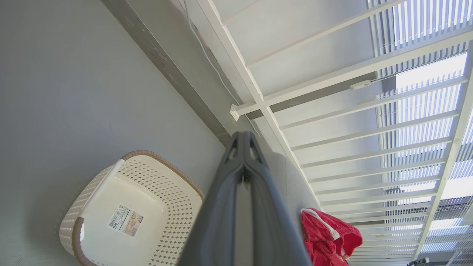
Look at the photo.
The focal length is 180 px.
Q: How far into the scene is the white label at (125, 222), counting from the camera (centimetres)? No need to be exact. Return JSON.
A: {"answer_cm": 44}
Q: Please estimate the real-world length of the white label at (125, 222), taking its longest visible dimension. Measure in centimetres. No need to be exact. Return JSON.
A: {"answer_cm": 8}
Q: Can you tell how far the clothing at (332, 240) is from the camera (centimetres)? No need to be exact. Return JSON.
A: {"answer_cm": 51}
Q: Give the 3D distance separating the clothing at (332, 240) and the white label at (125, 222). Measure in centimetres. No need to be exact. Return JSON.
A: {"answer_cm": 57}
